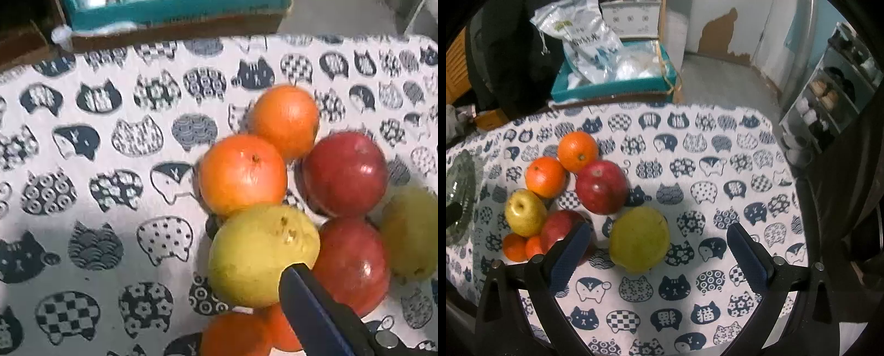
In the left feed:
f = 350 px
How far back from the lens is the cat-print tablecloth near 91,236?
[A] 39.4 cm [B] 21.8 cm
[B]
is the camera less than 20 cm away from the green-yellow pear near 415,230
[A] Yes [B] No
[B]
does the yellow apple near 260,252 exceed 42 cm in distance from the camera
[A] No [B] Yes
[A]
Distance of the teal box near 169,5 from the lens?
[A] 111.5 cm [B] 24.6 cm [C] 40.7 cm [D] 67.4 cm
[C]
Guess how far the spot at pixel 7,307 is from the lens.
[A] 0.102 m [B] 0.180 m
[B]
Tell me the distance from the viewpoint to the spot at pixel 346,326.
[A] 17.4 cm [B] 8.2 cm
[B]
